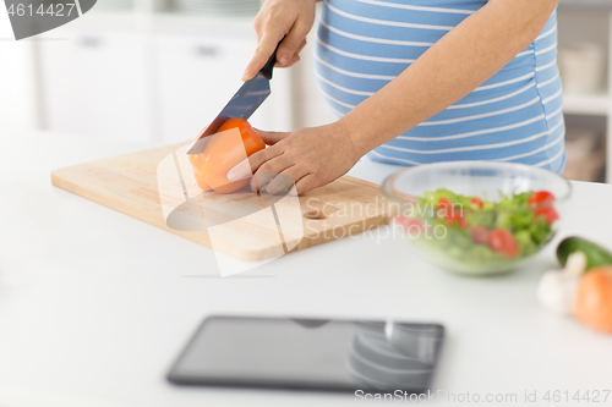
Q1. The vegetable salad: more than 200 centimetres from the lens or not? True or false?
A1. false

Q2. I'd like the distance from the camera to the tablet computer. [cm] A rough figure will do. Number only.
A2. 94

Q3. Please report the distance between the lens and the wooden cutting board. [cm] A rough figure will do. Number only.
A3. 127

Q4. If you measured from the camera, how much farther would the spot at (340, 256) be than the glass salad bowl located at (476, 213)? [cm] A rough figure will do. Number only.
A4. 16

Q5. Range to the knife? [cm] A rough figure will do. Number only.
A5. 140

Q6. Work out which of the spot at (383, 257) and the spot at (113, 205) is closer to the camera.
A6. spot at (383, 257)

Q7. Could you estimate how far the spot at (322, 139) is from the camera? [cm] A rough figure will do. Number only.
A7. 134

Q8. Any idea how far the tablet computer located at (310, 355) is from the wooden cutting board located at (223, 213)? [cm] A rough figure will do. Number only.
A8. 37

